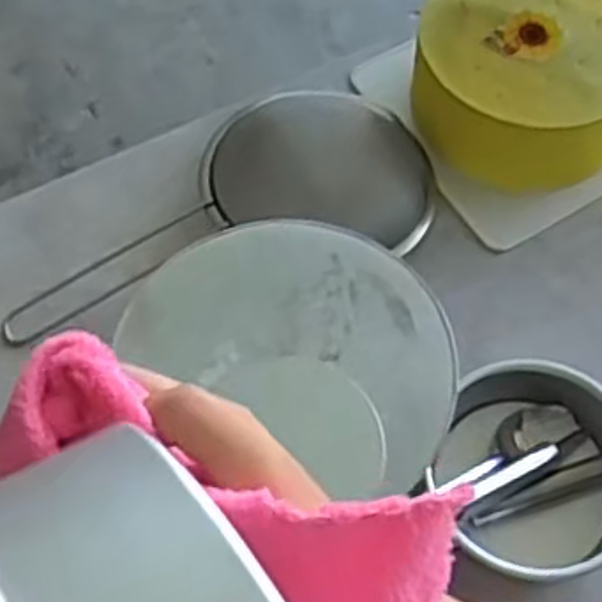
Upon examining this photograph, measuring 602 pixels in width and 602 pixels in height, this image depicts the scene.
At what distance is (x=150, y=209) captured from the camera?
0.762 meters

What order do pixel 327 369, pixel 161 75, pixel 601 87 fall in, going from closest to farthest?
pixel 327 369, pixel 601 87, pixel 161 75

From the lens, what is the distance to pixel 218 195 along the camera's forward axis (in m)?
0.747

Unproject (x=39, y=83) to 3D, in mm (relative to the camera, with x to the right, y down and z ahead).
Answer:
(-439, -365, 1702)

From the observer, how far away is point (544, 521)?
654mm

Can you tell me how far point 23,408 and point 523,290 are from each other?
0.513 meters

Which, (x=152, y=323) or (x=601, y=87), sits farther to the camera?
(x=601, y=87)

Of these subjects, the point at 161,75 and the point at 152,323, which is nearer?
the point at 152,323

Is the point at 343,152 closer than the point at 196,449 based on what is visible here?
No

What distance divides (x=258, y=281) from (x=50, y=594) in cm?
43.0

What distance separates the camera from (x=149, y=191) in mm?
770

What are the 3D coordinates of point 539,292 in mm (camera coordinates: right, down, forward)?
(175, -6, 737)

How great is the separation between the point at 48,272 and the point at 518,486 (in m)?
0.367

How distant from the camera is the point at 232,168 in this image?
0.751m

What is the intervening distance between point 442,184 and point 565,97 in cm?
11.9

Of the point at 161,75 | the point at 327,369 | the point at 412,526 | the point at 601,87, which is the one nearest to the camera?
the point at 412,526

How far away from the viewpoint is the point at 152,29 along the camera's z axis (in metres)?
1.759

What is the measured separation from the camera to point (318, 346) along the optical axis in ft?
2.063

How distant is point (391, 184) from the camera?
2.429 ft

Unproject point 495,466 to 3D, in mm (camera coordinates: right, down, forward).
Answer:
(125, 107, 656)

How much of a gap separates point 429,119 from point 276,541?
58.0 centimetres

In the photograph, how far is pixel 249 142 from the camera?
0.758 meters

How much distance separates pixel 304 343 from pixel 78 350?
13.33 inches
